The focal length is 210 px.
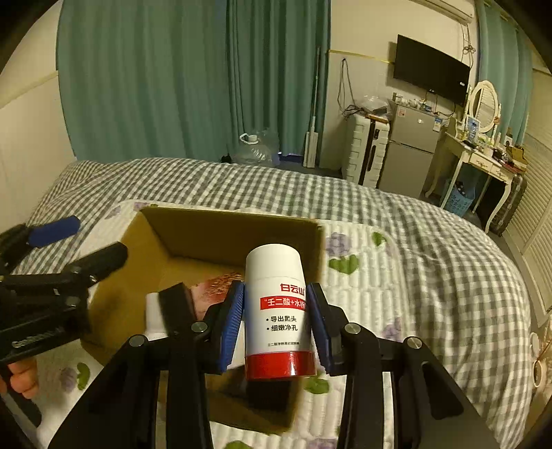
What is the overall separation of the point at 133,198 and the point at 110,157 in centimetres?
78.6

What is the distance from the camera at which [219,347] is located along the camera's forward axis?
0.218 ft

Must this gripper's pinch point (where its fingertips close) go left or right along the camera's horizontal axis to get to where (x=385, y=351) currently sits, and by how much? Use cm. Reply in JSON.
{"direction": "right", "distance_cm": 4.1}

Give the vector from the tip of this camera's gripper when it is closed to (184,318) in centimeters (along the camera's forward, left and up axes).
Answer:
(8.1, 10.4, -6.0)

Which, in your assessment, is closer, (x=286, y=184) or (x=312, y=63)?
(x=286, y=184)

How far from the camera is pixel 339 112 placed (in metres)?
1.613

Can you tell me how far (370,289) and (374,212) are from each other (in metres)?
0.159

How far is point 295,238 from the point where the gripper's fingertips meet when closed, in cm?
9.9

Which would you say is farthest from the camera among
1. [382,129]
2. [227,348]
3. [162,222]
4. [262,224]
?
[382,129]

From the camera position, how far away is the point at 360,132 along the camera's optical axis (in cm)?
130.0

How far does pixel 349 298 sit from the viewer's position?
24.8cm

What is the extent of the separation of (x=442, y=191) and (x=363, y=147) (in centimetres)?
99.8

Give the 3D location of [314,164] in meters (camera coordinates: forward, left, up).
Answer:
(2.023, -0.386, 0.668)

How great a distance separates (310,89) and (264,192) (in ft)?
5.712

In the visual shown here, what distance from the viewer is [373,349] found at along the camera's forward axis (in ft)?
0.202

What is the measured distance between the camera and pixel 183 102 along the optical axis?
117.9 cm

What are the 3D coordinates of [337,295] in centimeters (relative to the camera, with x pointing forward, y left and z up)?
(25.4, -7.8, -8.0)

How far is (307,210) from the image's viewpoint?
14.18 inches

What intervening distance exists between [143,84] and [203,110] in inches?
25.64

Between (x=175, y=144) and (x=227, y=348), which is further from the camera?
(x=175, y=144)

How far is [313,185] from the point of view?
40.8 cm

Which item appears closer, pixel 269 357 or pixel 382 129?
pixel 269 357

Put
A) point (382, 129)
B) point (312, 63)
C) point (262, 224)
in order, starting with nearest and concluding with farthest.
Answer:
point (262, 224)
point (382, 129)
point (312, 63)

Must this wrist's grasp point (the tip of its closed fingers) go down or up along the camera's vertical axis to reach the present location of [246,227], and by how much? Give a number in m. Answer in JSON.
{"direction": "up", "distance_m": 0.042}

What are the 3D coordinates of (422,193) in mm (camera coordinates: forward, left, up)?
(1688, -1420, 371)

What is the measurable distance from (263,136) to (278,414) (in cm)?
187.6

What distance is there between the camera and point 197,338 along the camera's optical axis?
0.224ft
